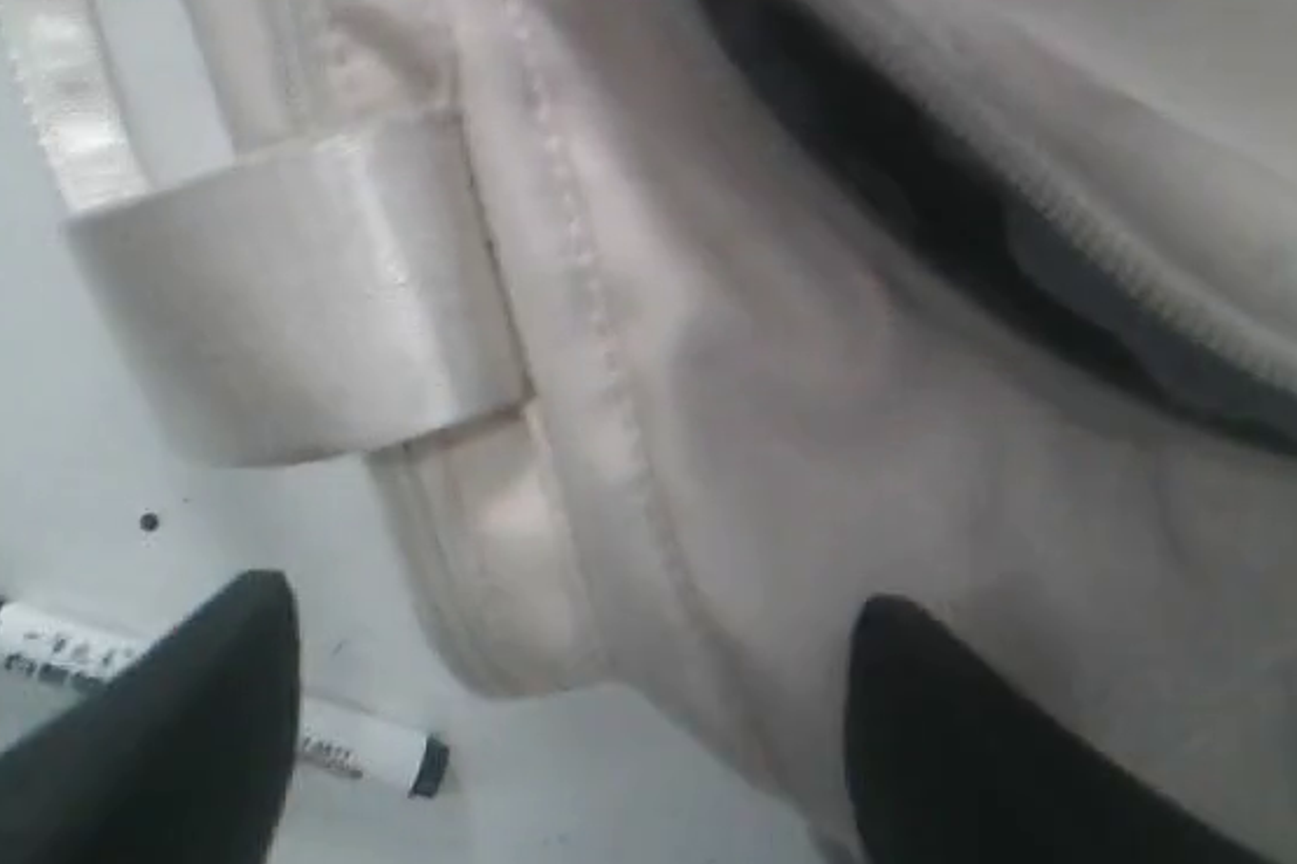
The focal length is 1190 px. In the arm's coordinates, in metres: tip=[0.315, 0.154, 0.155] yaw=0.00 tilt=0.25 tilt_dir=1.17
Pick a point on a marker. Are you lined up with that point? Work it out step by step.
Marker: at (1, 638)
Going straight down, the gripper lands at: (543, 578)
Gap right in the image ~ -0.105 m
Gap up in the image ~ -0.045 m
Image right, in the arm's axes = (cos(yaw), sin(yaw)) = (cos(0.00), sin(0.00)) = (1.000, 0.000)
Image up, in the arm's axes = (-sin(yaw), cos(yaw)) = (0.000, 1.000)
Move = gap right * image right + gap up * image up = -0.105 * (1.000, 0.000) + (-0.045) * (0.000, 1.000) = (-0.105, -0.045) m
Target = tip + move = (0.315, 0.154) + (-0.105, -0.045) = (0.210, 0.109) m
Length of the move = sqrt((-0.105)**2 + (-0.045)**2) = 0.114 m
Lined up (within 0.02 m)? 0.114 >= 0.02, so no
